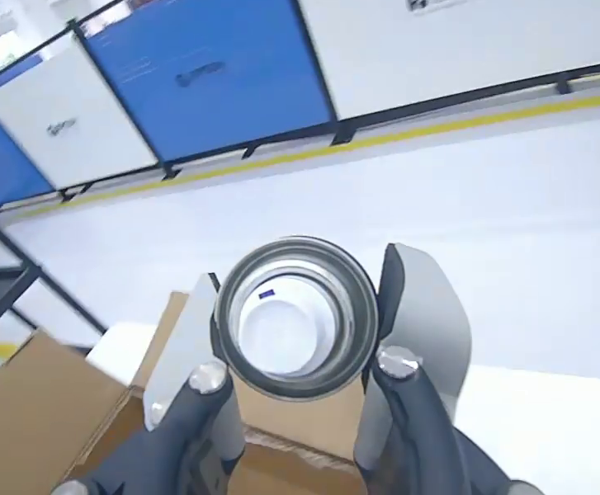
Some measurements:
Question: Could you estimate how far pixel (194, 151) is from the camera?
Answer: about 3.03 m

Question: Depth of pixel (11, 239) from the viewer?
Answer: about 0.85 m

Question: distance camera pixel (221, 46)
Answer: about 2.37 m

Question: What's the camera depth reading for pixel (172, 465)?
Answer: about 0.07 m

